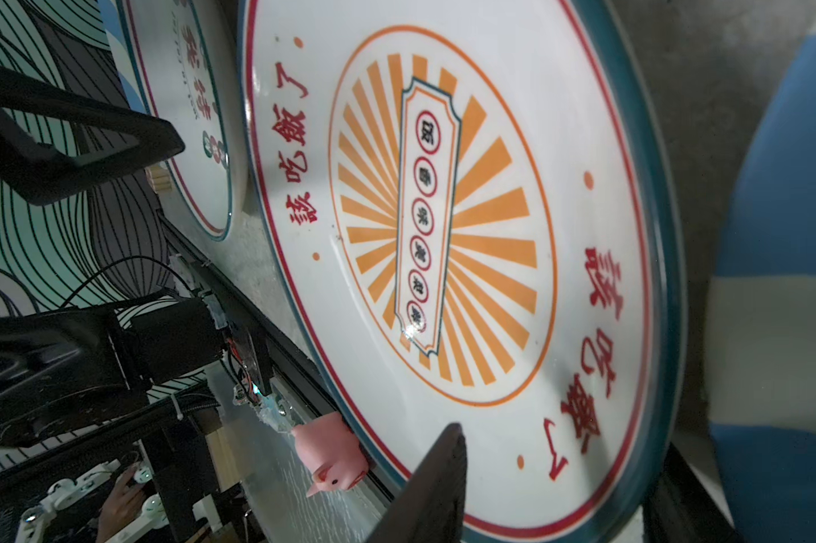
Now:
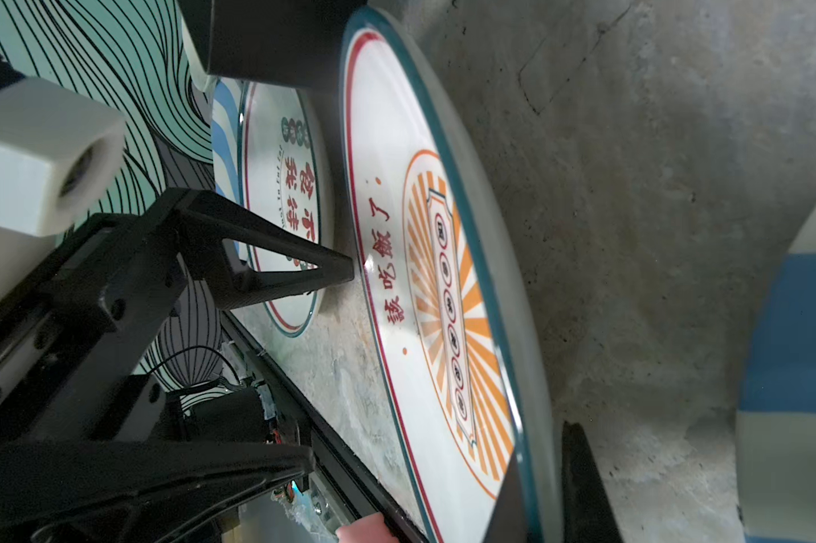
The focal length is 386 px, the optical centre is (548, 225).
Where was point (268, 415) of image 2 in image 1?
[219, 325]
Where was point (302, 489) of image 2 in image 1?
[265, 393]
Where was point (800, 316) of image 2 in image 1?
[811, 138]
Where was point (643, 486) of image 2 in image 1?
hidden
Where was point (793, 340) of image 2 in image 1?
[796, 175]
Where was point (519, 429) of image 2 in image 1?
moved
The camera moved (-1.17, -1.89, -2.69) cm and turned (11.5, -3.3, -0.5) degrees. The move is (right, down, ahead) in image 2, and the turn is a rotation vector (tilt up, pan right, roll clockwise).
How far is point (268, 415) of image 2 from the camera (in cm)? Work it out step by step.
In image 1: (219, 325)
Lens distortion: small, but non-square pixels can throw off triangulation
Estimated depth ≈ 38.1 cm
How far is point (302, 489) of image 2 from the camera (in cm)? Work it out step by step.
In image 1: (265, 393)
Lens distortion: small, but non-square pixels can throw off triangulation
Estimated depth ≈ 34.7 cm
